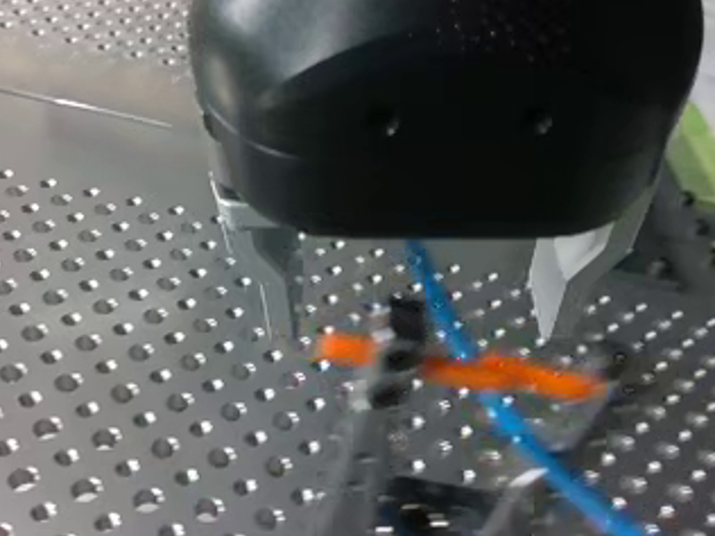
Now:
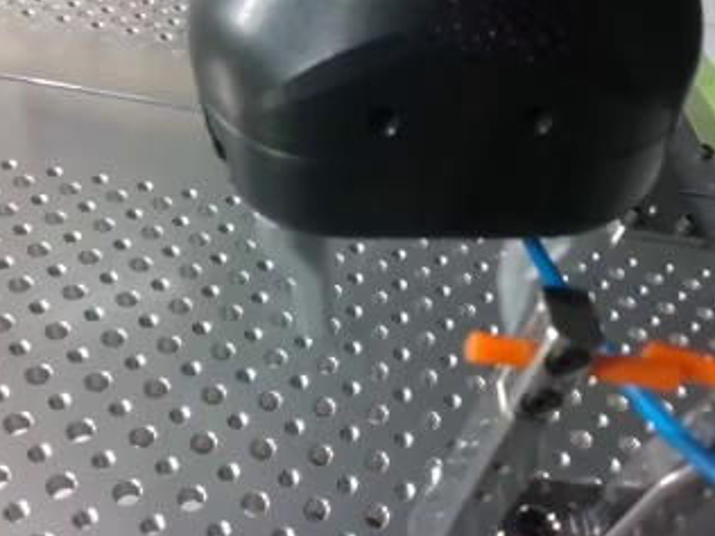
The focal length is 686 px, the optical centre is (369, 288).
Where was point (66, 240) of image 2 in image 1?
[52, 248]
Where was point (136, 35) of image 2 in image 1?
[139, 59]
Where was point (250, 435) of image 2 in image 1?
[210, 443]
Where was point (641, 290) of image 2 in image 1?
[610, 327]
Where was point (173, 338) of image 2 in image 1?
[145, 346]
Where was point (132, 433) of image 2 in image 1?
[96, 434]
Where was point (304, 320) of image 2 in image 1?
[275, 336]
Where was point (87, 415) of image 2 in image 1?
[54, 414]
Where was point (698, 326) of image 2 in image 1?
[664, 365]
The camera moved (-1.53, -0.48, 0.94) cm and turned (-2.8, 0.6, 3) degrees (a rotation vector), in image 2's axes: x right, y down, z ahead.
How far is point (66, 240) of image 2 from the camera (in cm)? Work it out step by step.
Match in image 1: (52, 248)
Lens distortion: small
With the camera's turn undone = (52, 248) rotated by (2.8, -0.6, -3) degrees = (40, 231)
Disparity in x = 40 − 66 = -26 px
Pixels from centre = 40 − 369 = -329 px
Depth = (focal length × move right − pixels from centre × move ahead) / disparity = (686 × (-1.53) − (-329) × 0.94) / (-26) = (-1049.58 − (-309.26)) / (-26) = -740.32 / (-26) = 28.5 cm
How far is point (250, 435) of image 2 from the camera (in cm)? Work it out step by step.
Match in image 1: (210, 443)
Lens distortion: small
With the camera's turn undone = (210, 443) rotated by (2.8, -0.6, -3) degrees = (211, 417)
Disparity in x = 211 − 250 = -39 px
Pixels from centre = 211 − 369 = -158 px
Depth = (focal length × move right − pixels from centre × move ahead) / disparity = (686 × (-1.53) − (-158) × 0.94) / (-39) = (-1049.58 − (-148.52)) / (-39) = -901.06 / (-39) = 23.1 cm
